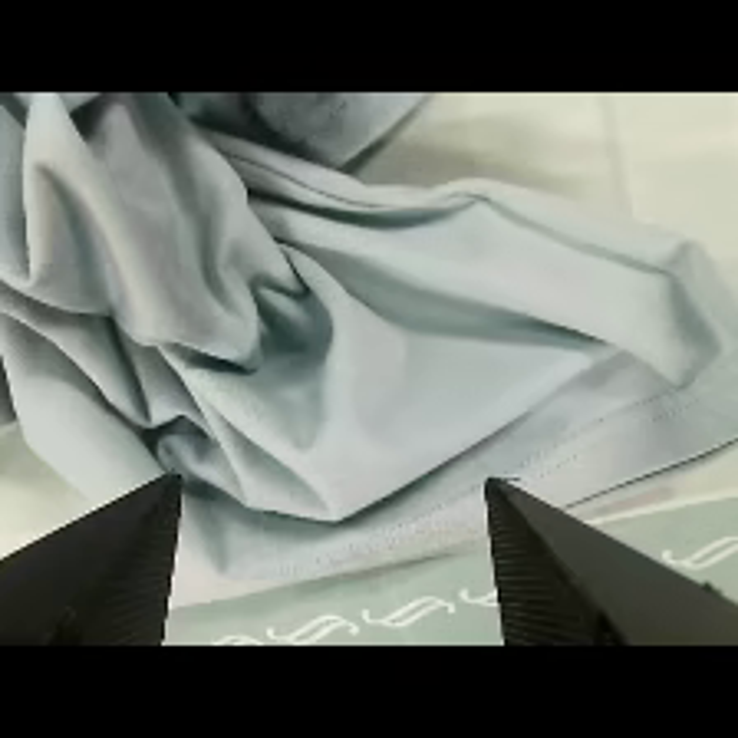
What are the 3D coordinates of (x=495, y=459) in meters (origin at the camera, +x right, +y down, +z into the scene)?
(0.052, 0.026, 0.269)

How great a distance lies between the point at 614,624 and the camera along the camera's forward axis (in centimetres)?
7.6

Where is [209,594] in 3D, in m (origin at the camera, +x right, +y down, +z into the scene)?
(-0.048, 0.077, 0.285)

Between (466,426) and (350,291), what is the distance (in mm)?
60

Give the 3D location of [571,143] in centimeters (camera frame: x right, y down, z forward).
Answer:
(7.1, -7.4, 24.6)

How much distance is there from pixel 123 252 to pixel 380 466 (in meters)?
0.116

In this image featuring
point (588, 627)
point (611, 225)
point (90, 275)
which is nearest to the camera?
point (588, 627)

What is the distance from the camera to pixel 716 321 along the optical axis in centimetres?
25.6

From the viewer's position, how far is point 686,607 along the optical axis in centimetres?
7.9

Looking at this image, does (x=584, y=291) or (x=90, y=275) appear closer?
(x=90, y=275)

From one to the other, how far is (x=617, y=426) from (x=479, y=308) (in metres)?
0.062

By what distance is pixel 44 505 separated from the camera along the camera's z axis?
0.918 ft

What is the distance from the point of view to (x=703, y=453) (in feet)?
0.868

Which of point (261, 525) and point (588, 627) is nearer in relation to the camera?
point (588, 627)

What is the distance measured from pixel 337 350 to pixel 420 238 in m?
0.045

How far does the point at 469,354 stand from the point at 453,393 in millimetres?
14

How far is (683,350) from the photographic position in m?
0.258

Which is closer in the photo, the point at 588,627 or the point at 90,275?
the point at 588,627

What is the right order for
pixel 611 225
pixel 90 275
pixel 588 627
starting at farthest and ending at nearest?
pixel 611 225 > pixel 90 275 > pixel 588 627

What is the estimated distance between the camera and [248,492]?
276 millimetres

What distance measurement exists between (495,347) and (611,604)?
0.186 m

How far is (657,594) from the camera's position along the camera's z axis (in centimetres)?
8.2

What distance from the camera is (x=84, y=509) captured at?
0.279 m
